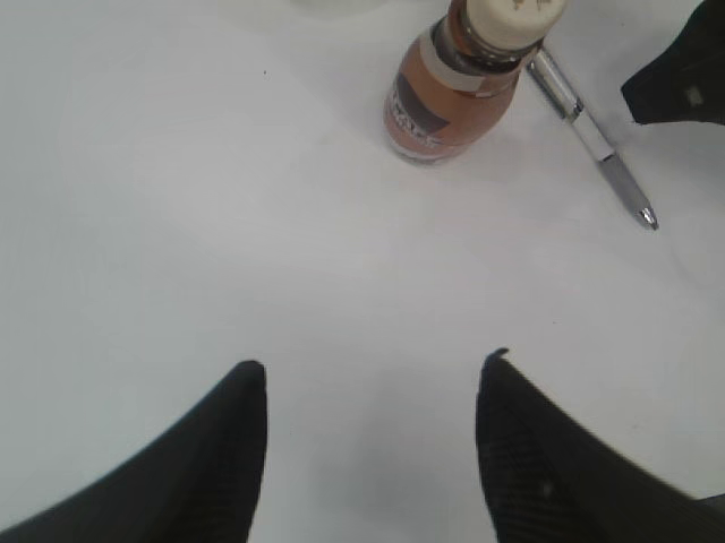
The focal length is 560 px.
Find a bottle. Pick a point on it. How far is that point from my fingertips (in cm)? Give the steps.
Where the fingertips would meet: at (374, 399), depth ≈ 12.0 cm
Bottle: at (454, 85), depth ≈ 23.8 cm
Ahead = object depth − fingertip depth = 23.8 − 12.0 = 11.8 cm
Right of the fingertips ≈ 3.7 cm
Down from the fingertips ≈ -10.3 cm
Total distance = √(ahead² + right² + down²) = √(11.8² + 3.7² + (-10.3)²) = 16.1 cm
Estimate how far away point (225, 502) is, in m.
0.09
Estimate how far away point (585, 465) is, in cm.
7.9
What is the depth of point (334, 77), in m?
0.35
